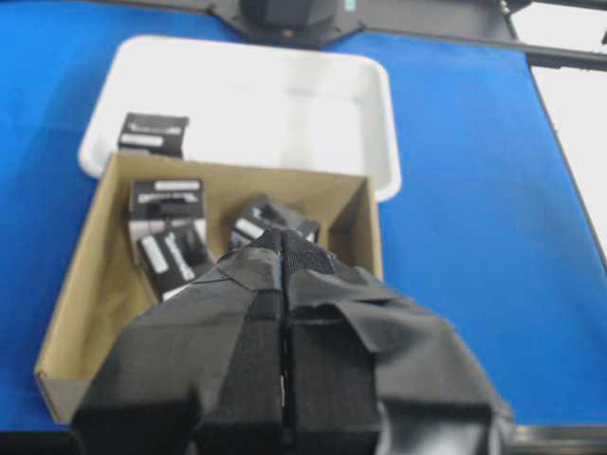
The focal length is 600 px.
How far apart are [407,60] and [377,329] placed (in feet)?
2.333

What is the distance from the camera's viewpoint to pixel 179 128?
1.779ft

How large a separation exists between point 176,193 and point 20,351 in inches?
6.60

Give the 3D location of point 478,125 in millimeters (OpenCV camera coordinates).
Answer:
(211, -112, 685)

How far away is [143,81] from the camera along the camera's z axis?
2.206 ft

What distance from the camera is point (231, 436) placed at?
79mm

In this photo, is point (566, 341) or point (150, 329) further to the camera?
point (566, 341)

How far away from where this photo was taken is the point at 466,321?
0.506m

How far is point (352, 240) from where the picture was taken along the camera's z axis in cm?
53.5

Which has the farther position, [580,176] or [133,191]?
[580,176]

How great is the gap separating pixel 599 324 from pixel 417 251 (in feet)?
0.546

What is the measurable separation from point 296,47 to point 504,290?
381mm

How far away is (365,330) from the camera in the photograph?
0.307 ft

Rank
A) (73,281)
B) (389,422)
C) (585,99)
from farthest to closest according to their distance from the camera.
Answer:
(585,99)
(73,281)
(389,422)

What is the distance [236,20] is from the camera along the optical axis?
2.443 feet

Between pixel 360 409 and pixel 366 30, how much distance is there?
0.766 metres

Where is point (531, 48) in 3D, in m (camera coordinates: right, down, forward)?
(0.320, -0.235, 0.806)

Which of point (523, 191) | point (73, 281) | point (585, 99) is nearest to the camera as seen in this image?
point (73, 281)

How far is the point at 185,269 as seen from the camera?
1.470 feet

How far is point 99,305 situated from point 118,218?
0.272ft

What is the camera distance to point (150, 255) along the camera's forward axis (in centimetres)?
45.6

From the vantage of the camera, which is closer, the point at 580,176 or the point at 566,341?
the point at 566,341

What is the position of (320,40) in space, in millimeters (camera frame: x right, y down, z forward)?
(33, -224, 736)
